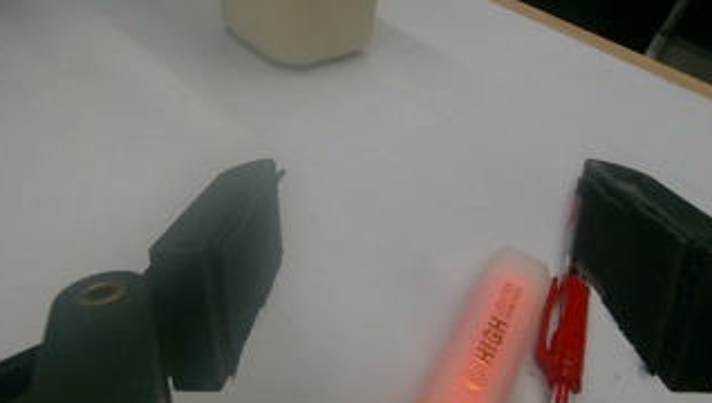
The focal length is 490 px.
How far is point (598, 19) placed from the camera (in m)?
1.514

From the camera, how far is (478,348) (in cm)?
15.5

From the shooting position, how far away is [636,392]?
16.7 centimetres

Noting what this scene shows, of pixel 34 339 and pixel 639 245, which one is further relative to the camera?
pixel 34 339

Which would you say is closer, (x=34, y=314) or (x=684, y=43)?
(x=34, y=314)

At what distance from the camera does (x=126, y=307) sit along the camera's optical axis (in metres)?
0.065

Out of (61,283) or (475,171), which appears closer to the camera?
(61,283)

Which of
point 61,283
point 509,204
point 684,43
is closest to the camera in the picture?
point 61,283

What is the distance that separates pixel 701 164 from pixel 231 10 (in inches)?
12.15

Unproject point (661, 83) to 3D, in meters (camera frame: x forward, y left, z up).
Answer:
(0.371, -0.247, 0.095)

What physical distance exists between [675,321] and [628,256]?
1.3 centimetres

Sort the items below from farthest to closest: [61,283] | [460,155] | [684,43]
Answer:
[684,43]
[460,155]
[61,283]

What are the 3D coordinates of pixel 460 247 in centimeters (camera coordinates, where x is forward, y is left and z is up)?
(20.7, -4.5, -2.0)

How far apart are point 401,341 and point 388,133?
0.414 feet

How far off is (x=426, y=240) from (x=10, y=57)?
0.238 meters

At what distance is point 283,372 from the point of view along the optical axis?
15.7 cm

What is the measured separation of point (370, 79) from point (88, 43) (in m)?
0.165

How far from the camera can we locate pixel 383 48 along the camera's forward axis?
34.1 cm

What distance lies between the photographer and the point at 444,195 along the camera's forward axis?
9.09 inches

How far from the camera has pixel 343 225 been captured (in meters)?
0.208

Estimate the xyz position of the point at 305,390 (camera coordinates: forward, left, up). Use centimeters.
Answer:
(15.4, 1.5, -5.8)

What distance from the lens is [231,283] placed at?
2.96 inches

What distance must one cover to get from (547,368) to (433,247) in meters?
0.065
